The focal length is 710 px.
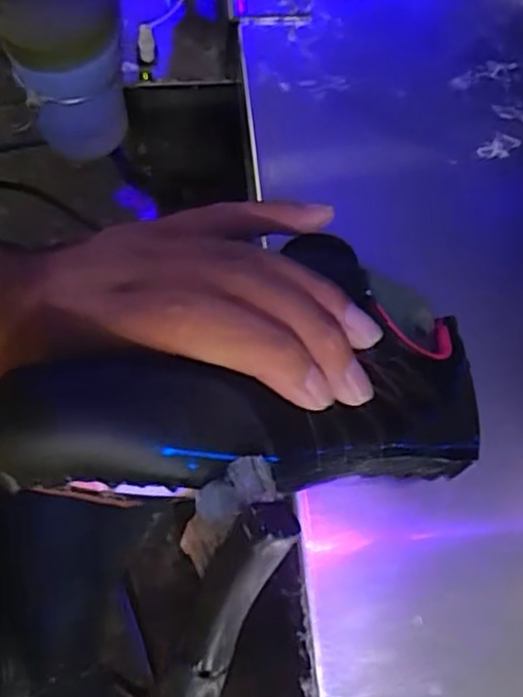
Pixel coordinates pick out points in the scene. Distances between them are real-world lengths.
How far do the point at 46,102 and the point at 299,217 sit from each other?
265mm

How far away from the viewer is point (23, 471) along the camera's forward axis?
0.189 metres

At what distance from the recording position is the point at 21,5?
1.412 feet

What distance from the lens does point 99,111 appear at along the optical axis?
1.546 feet

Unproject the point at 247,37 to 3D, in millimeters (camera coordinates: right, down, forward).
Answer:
(-8, -175, 385)

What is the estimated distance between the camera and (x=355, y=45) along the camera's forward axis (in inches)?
15.22

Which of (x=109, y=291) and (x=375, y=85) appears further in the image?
(x=375, y=85)

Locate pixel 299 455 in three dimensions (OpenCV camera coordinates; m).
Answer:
(0.012, 0.032, 0.217)

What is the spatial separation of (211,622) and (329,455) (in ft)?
0.210

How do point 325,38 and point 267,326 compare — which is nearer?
point 267,326

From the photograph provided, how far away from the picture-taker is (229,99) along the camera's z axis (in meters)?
0.454

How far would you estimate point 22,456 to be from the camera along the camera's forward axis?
18.7 cm

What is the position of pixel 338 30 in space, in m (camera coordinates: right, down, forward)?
(0.044, -0.181, 0.387)

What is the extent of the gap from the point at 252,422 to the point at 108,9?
1.115ft

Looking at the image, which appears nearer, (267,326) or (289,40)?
(267,326)

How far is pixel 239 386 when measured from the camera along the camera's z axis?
207 mm

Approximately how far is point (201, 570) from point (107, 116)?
1.204 feet

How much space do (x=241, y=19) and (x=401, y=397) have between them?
0.246m

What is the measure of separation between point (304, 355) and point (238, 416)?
0.028 meters

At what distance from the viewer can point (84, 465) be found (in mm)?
187

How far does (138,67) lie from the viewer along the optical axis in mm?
433
